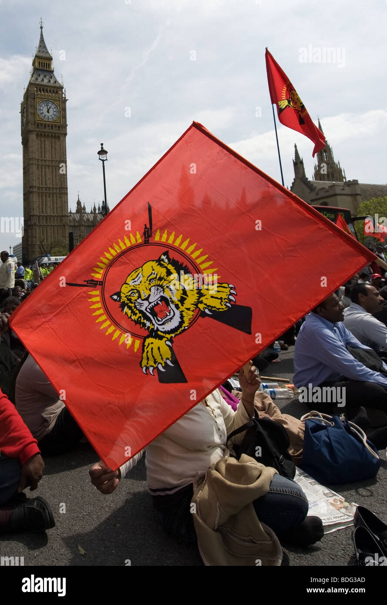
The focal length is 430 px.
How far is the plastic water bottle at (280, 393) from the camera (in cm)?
545.3
